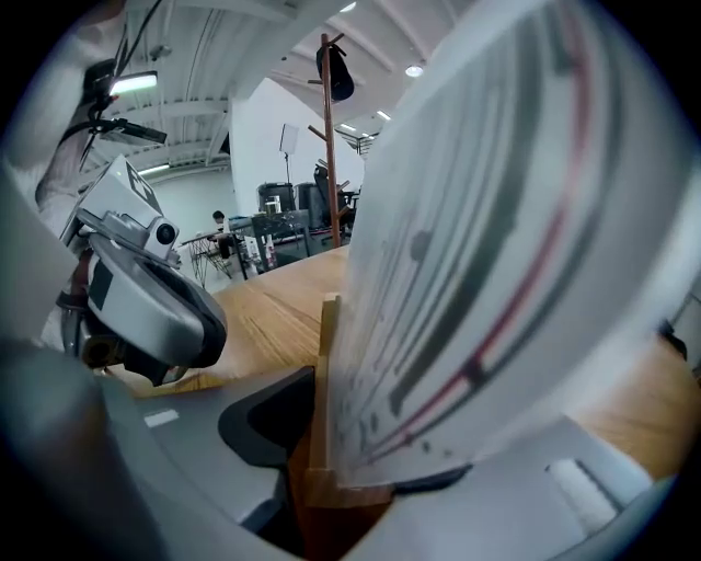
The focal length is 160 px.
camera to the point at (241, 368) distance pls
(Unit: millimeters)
205

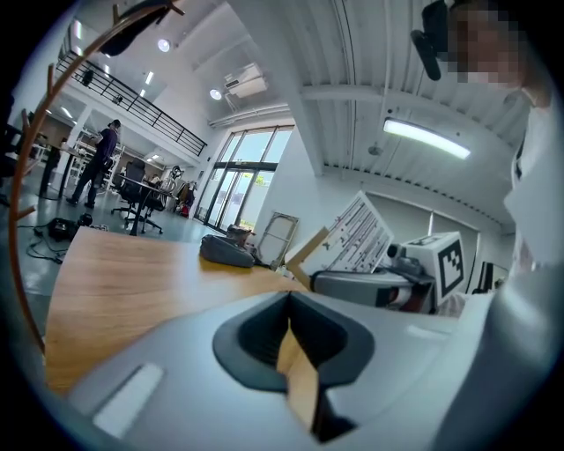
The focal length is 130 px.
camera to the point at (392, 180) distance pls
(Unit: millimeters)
2399

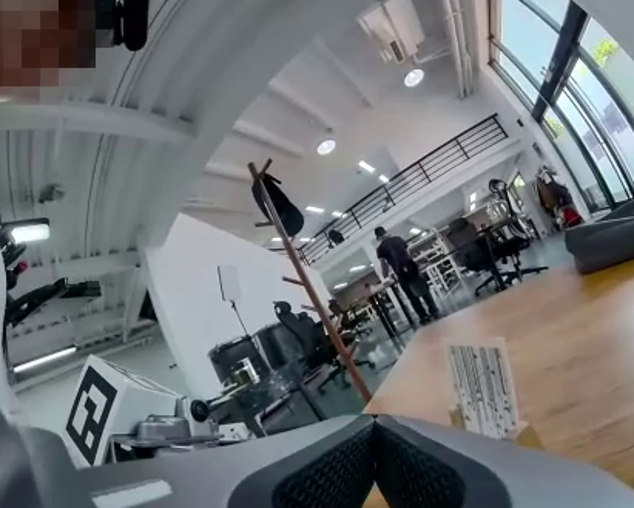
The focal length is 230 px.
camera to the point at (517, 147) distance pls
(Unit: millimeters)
4308

